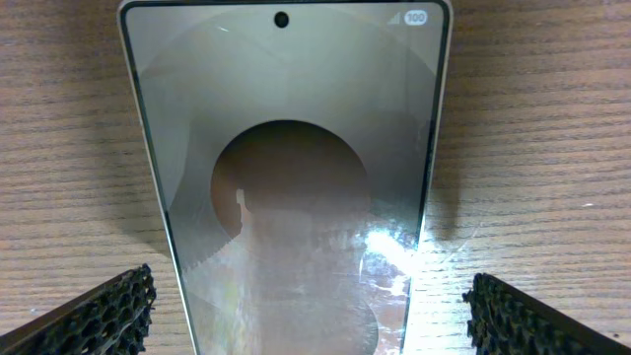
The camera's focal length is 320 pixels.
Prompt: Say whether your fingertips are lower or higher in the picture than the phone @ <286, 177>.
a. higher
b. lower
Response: b. lower

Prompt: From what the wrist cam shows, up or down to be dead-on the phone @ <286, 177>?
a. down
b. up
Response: b. up

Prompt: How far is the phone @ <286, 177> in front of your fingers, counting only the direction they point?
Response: 12 mm

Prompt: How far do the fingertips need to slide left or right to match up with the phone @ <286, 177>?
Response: 8 mm to the left

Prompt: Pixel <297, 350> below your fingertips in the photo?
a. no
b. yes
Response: b. yes

